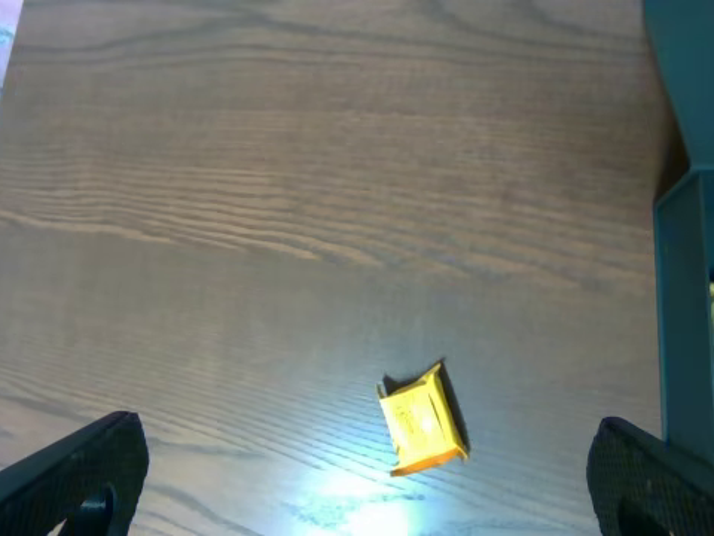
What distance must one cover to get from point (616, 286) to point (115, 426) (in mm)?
375

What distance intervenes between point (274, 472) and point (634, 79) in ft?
1.478

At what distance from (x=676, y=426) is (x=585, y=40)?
312 millimetres

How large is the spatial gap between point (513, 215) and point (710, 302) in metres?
0.157

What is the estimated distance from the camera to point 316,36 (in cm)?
47.8

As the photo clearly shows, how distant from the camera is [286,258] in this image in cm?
45.3

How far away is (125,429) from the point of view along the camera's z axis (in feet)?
0.295

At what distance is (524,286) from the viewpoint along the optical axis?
1.278ft

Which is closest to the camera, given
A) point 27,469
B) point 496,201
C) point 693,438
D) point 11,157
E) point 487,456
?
point 27,469

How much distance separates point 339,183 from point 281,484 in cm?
27.3

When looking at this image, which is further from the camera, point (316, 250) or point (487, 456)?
point (316, 250)

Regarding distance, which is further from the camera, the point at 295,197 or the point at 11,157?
the point at 11,157

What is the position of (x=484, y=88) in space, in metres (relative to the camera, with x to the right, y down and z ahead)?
(0.112, -0.157, 0.422)

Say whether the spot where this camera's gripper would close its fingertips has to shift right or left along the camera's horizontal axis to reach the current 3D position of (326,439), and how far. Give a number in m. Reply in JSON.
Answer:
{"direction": "left", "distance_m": 0.027}

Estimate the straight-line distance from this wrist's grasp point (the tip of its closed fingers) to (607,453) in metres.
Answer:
0.047

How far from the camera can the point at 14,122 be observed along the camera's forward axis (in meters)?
0.579

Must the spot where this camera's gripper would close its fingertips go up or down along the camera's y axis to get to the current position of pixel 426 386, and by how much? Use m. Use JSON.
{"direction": "down", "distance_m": 0.058}

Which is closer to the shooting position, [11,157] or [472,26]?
[472,26]

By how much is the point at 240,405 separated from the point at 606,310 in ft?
1.061

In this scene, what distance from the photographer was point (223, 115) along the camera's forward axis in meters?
0.496

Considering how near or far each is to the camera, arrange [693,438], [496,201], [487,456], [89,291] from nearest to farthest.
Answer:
[693,438], [487,456], [496,201], [89,291]

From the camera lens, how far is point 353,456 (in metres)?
0.409

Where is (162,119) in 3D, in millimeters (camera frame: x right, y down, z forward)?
(-207, -158, 517)

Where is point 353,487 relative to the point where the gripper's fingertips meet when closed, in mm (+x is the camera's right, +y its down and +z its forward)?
(-3, 151, 311)

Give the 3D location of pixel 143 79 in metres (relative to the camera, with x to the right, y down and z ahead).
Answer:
(-0.235, -0.207, 0.532)

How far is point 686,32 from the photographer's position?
370 mm

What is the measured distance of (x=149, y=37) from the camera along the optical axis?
0.539 metres
